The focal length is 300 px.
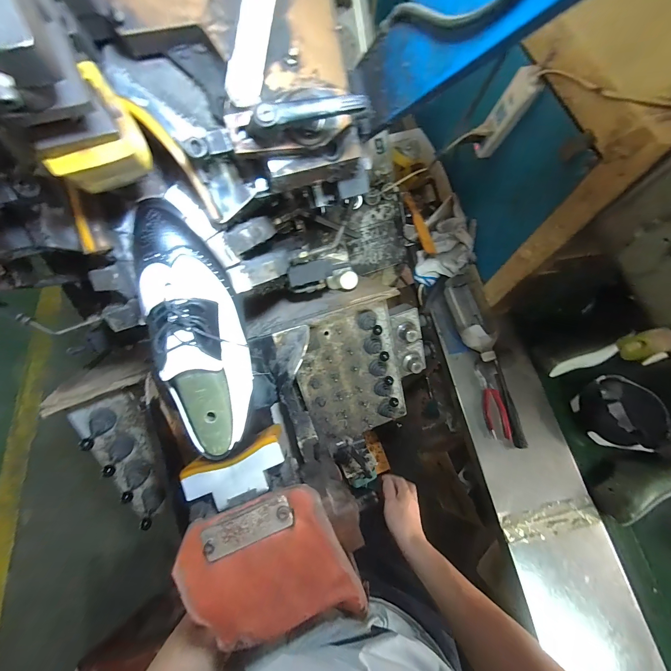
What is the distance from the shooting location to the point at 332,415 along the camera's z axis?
0.737 m

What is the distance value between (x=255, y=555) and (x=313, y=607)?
9.5 cm

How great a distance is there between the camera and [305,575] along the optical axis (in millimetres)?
312

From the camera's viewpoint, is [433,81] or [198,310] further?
[198,310]

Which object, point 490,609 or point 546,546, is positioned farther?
point 546,546

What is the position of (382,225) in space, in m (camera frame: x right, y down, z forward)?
(0.135, -0.314, 0.868)

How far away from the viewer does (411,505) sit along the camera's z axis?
53.8 centimetres

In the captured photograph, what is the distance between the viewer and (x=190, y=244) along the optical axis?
0.332 metres

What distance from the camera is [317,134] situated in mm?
282

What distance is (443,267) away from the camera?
817 millimetres

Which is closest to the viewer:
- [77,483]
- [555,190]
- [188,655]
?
[188,655]

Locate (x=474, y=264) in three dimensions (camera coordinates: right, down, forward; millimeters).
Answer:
(380, -196, 833)

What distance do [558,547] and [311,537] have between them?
672 mm

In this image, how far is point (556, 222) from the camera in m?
0.559

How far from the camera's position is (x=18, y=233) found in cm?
31.1

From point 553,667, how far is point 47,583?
196.8cm

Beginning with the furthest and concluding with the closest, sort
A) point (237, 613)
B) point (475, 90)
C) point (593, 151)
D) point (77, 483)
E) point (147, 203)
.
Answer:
point (77, 483) > point (475, 90) > point (593, 151) > point (147, 203) > point (237, 613)

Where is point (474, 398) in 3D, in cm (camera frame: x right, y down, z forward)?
(34.9, 15.7, 76.3)

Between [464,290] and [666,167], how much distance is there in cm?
51.1

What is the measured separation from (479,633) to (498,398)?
48.7cm

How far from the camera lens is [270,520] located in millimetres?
296

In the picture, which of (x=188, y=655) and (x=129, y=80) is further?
(x=188, y=655)

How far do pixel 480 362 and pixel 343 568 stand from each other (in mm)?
625
